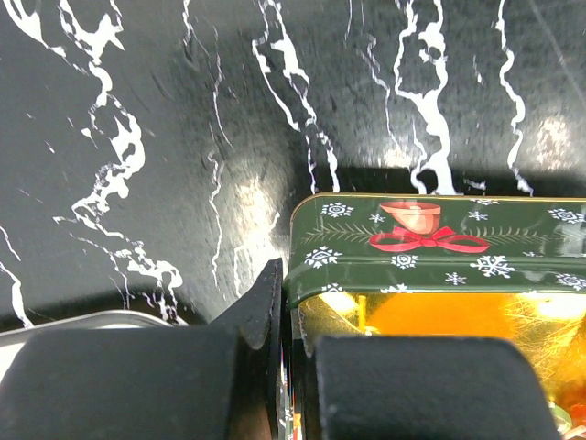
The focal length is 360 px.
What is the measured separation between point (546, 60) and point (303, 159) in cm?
11.8

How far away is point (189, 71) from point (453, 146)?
5.20 inches

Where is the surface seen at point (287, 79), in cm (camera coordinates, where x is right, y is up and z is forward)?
(-0.3, 6.8, 16.8)

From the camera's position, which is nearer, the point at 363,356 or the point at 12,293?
the point at 363,356

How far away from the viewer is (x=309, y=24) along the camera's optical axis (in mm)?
160

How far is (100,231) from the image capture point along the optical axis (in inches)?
7.70

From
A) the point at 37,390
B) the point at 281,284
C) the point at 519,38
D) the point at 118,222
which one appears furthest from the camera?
the point at 118,222

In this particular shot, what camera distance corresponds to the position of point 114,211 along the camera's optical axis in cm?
19.2

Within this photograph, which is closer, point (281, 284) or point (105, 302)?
point (281, 284)

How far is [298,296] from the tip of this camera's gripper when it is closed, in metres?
0.04

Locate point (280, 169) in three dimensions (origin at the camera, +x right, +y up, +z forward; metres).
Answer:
(-0.007, 0.027, 0.180)

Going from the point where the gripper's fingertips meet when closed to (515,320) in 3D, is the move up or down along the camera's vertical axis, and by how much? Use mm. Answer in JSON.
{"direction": "down", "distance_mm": 25}

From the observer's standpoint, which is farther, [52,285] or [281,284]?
[52,285]

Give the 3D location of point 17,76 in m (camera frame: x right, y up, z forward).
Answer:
(-0.136, 0.072, 0.174)

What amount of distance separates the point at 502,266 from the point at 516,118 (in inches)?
3.67

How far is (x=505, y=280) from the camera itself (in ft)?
0.35

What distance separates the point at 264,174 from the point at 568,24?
15.1 cm

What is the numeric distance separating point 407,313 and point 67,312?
195 millimetres

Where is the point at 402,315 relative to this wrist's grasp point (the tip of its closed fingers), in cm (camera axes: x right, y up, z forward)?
(5.4, -2.5, 2.2)

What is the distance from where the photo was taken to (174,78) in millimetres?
170

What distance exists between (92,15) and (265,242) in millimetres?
135

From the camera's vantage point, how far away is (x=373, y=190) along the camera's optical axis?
0.592 feet

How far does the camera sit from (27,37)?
169 millimetres

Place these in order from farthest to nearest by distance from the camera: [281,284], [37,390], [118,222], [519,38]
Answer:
[118,222]
[519,38]
[281,284]
[37,390]

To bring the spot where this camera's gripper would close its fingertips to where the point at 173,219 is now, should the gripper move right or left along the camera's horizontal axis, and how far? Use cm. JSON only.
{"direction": "left", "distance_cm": 6.3}

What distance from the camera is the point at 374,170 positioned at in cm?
17.7

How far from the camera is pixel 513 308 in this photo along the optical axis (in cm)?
16.1
